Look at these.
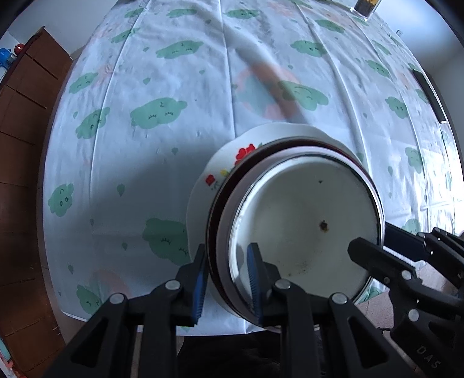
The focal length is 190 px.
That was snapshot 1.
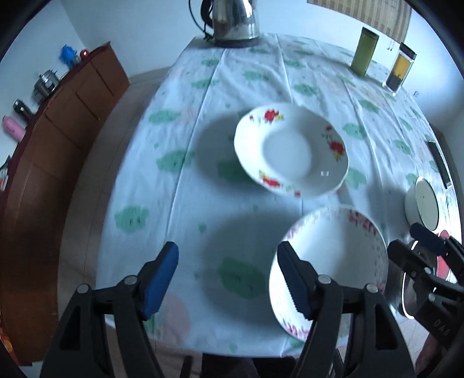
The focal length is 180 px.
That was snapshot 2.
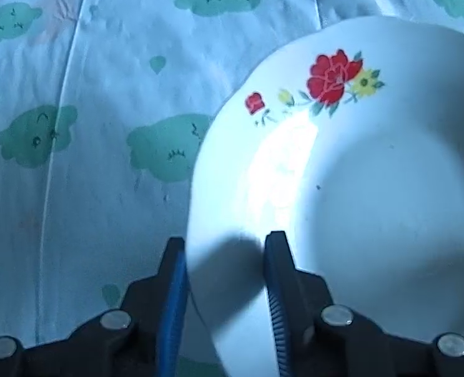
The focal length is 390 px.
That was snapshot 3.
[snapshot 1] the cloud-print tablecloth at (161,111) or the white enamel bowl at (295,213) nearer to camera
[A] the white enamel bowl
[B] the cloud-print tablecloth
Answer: [A]
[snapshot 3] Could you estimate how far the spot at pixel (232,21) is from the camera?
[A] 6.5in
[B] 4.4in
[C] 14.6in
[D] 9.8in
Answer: [D]
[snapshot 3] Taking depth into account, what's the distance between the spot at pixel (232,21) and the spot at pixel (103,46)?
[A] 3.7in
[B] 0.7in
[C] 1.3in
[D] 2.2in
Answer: [A]
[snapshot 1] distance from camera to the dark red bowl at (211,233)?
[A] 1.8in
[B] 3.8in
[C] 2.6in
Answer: [B]
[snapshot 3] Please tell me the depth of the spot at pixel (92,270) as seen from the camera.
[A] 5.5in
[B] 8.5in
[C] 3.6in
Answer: [B]
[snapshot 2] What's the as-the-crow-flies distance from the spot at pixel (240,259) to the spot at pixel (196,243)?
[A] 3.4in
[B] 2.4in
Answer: [B]
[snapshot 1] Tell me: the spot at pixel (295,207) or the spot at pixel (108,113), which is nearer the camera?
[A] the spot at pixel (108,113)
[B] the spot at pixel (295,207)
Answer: [B]
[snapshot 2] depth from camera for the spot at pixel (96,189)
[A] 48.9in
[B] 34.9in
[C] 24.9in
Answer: [A]
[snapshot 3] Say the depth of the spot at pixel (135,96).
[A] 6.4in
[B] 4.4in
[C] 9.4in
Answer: [C]
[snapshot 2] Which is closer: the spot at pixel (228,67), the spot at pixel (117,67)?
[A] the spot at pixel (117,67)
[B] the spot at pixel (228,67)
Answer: [B]
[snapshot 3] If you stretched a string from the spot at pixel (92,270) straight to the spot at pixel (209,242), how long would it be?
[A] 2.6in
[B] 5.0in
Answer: [B]
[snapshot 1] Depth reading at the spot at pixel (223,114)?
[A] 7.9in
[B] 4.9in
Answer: [A]
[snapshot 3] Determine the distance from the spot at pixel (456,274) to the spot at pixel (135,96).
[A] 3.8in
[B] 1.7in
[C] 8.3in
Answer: [C]
